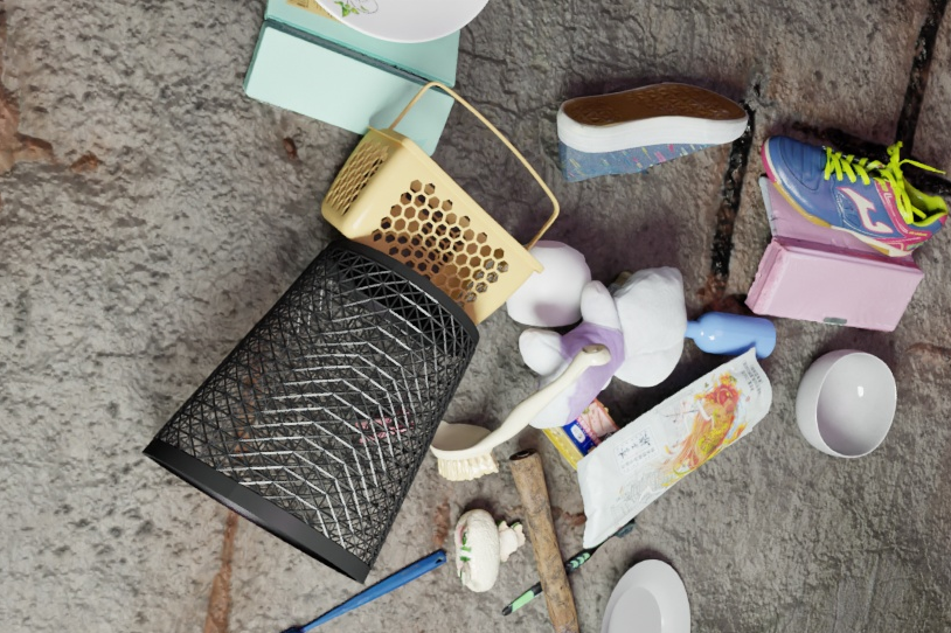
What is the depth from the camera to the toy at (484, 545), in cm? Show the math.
Edges: (479, 508), (479, 592)
Real size across the line of sight ≈ 8.9 cm
Apparent size = 592 − 508 = 84 px
Focal length ≈ 1070 px
Distance = focal length × real size ÷ apparent size = 1070 × 8.9 ÷ 84 = 113.4 cm
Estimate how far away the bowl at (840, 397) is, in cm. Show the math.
Edges: (846, 349), (846, 458)
Real size across the line of sight ≈ 13.5 cm
Apparent size = 458 − 349 = 109 px
Distance = focal length × real size ÷ apparent size = 1070 × 13.5 ÷ 109 = 132.5 cm
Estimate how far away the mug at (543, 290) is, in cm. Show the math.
Edges: (569, 245), (531, 326)
Real size across the line of sight ≈ 9.3 cm
Apparent size = √((569 − 531)² + (326 − 245)²) = 89 px
Distance = focal length × real size ÷ apparent size = 1070 × 9.3 ÷ 89 = 111.8 cm
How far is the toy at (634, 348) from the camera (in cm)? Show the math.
Edges: (522, 359), (683, 288)
Real size across the line of sight ≈ 17.8 cm
Apparent size = √((683 − 522)² + (359 − 288)²) = 176 px
Distance = focal length × real size ÷ apparent size = 1070 × 17.8 ÷ 176 = 108.2 cm
